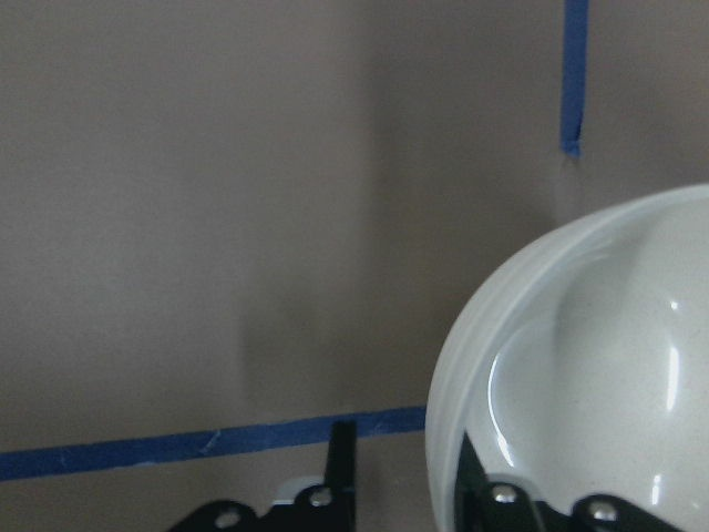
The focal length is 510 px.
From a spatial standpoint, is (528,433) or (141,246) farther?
(528,433)

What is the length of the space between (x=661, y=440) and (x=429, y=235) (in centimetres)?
12.6

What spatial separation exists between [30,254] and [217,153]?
0.07m

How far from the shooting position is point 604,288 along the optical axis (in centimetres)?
19.6

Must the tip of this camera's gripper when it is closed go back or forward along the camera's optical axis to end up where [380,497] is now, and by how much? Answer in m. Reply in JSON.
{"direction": "forward", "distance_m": 0.039}

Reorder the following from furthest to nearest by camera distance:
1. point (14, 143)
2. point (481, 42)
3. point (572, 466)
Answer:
point (572, 466) → point (481, 42) → point (14, 143)

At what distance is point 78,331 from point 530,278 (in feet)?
0.46

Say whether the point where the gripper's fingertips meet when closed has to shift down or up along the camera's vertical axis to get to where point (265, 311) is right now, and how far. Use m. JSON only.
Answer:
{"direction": "up", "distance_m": 0.042}

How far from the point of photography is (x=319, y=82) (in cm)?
17.2

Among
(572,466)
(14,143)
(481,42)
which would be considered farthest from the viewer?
(572,466)

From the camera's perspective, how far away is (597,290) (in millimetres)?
197

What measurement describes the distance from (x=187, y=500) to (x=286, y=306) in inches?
3.08

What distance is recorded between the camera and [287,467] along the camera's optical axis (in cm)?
19.0

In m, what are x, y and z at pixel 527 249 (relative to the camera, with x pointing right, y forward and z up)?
(0.065, 0.195, 0.007)

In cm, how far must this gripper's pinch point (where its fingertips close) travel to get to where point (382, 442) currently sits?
3.7

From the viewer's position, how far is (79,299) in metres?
0.17

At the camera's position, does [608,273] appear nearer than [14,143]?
No

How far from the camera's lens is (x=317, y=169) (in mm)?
176

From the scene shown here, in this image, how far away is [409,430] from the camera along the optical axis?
0.20 metres

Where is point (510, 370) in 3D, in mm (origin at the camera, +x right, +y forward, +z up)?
(58, 197, -39)

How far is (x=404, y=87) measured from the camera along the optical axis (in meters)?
0.18

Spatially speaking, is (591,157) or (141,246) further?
(591,157)

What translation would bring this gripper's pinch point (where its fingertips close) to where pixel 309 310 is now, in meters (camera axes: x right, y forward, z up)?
(-0.029, 0.023, 0.042)

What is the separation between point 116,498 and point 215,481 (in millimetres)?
33

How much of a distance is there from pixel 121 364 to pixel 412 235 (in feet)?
0.36

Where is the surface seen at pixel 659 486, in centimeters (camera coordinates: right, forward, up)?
(12.0, 20.3, -8.7)

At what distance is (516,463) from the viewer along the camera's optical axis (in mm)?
200
